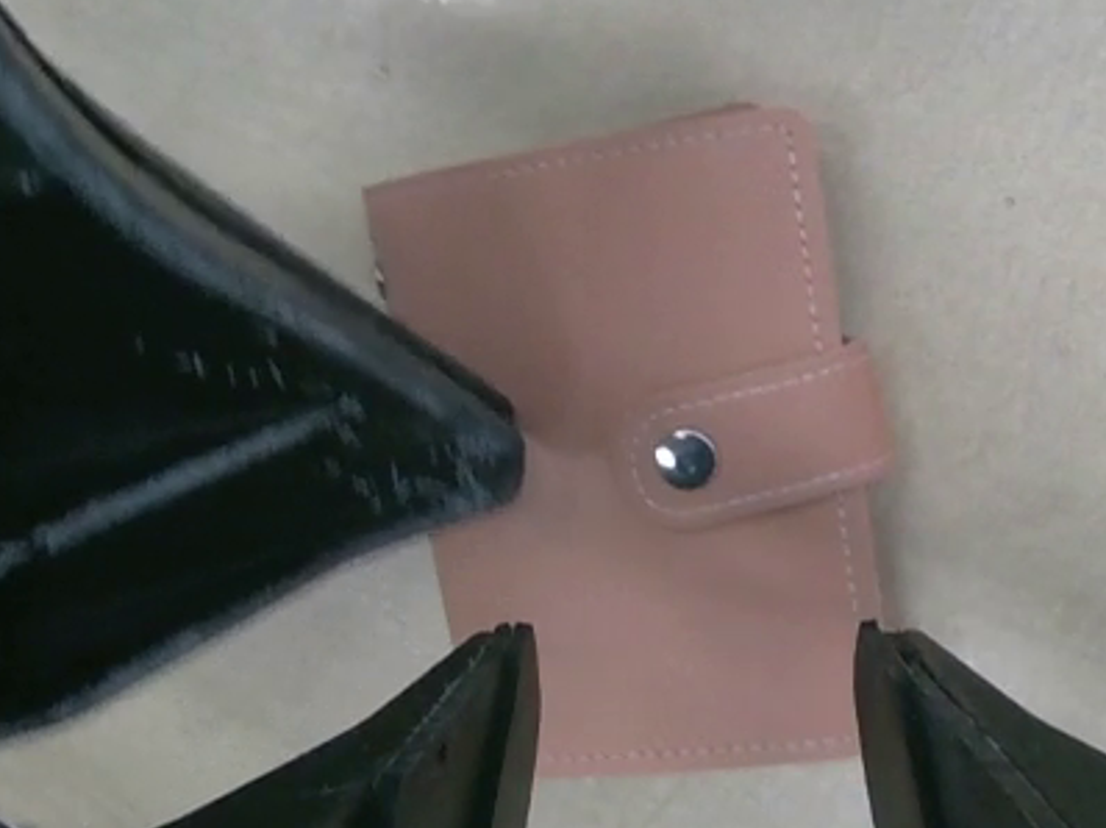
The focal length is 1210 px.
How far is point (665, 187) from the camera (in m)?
0.191
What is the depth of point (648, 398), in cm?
19.2
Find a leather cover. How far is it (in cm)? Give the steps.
Location: (609, 265)
Endpoints: (591, 142), (716, 766)
Size in pixels = √((716 − 591)² + (766 − 142)²) = 636 px
True size ≈ 10.5 cm
Depth = focal length × true size ÷ size in pixels = 1210 × 10.5 ÷ 636 = 20.0 cm
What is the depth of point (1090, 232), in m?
0.191
